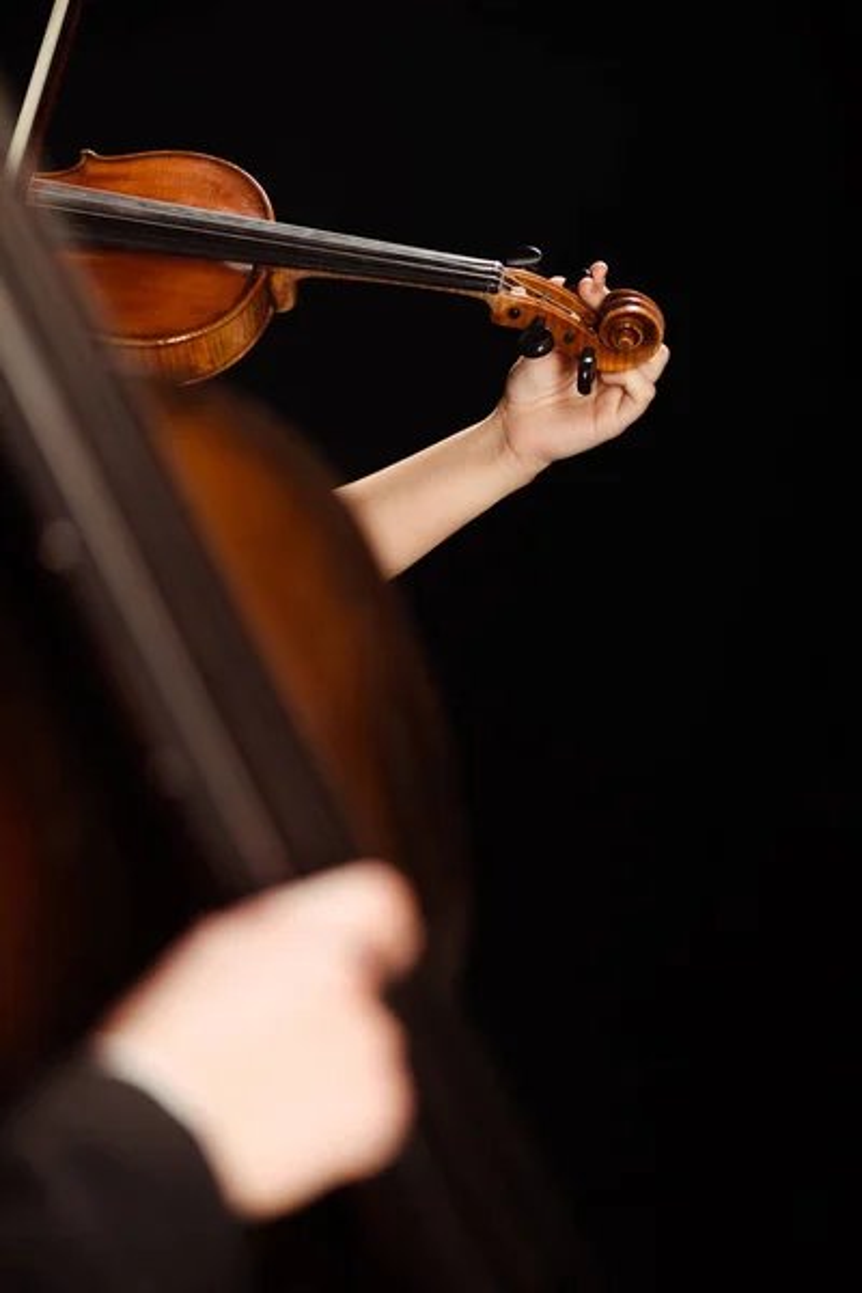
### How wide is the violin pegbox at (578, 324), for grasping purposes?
around 48 mm

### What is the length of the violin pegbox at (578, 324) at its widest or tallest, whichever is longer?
around 101 mm

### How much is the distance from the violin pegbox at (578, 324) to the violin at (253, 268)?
around 193 mm

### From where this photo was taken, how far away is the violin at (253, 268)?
around 855 mm

